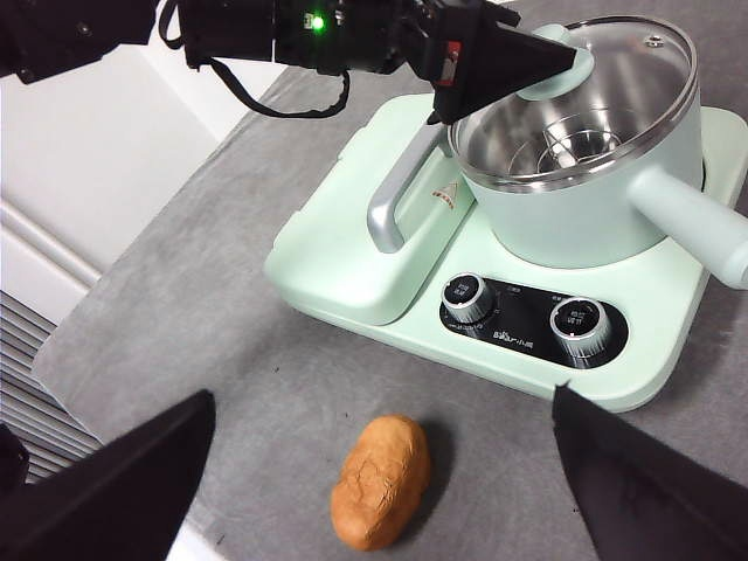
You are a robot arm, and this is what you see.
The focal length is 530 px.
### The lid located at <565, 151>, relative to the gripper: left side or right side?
Right

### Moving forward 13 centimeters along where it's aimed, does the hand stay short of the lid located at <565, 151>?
Yes

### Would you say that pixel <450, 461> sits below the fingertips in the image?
Yes

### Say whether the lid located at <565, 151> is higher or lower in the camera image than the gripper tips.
Higher

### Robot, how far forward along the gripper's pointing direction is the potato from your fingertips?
18.2 centimeters

